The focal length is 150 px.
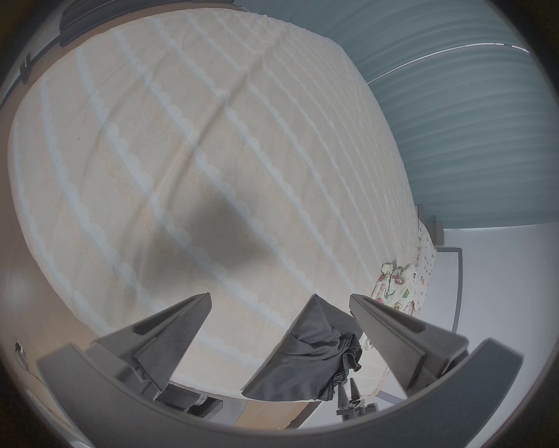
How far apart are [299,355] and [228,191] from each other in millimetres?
267

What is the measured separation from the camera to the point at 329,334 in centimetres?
23.6

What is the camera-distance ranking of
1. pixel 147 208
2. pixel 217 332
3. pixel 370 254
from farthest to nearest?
pixel 370 254
pixel 217 332
pixel 147 208

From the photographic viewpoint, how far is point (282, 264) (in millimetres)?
221

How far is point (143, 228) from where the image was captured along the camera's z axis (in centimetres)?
12.4

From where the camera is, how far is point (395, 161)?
71.2cm

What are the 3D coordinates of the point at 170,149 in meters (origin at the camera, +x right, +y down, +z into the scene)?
(-0.124, -0.085, 0.140)

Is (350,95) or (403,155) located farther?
(403,155)

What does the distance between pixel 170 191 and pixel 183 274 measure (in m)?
0.09

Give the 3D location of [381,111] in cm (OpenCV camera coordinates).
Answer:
(68.1, -73.8, 72.7)

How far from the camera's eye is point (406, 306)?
41.5cm

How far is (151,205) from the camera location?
0.423 feet

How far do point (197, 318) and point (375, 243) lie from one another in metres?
0.49

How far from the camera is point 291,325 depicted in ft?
0.74

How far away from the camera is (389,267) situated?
0.46 metres

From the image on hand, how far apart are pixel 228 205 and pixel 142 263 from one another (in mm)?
117

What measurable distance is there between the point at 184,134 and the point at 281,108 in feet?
0.59

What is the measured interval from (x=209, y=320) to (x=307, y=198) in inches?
9.21

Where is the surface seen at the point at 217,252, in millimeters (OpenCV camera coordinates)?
(-72, 33, 169)

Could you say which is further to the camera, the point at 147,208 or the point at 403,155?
the point at 403,155

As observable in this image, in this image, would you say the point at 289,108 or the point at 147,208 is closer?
the point at 147,208

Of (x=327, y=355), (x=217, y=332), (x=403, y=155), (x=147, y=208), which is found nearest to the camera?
(x=147, y=208)

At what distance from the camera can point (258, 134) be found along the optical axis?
0.21m
